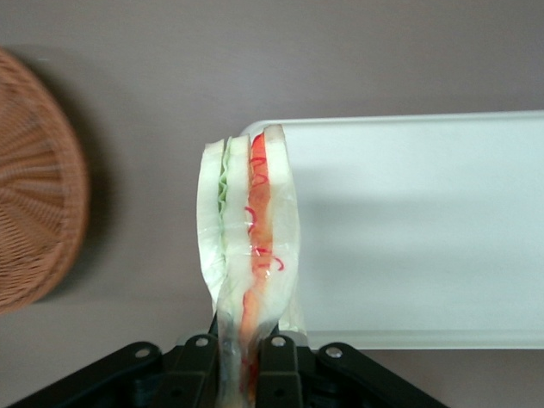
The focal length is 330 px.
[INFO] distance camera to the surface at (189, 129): 364 mm
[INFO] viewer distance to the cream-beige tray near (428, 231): 367 mm
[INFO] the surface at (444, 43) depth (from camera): 333 mm
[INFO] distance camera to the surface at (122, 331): 415 mm
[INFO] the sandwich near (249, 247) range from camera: 148 mm
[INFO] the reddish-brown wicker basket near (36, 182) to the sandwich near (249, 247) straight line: 335 mm
